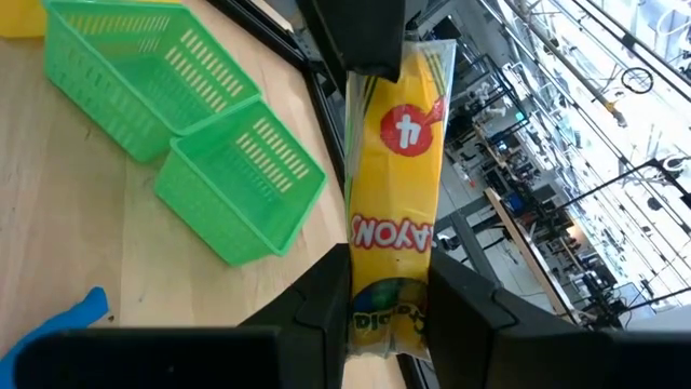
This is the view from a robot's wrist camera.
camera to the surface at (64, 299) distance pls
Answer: 18.8 centimetres
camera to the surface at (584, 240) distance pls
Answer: 326.0 centimetres
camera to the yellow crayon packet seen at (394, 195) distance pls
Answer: 8.2 centimetres
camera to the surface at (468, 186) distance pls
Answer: 481.6 centimetres
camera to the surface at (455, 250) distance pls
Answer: 303.6 centimetres
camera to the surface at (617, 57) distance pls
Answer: 353.2 centimetres
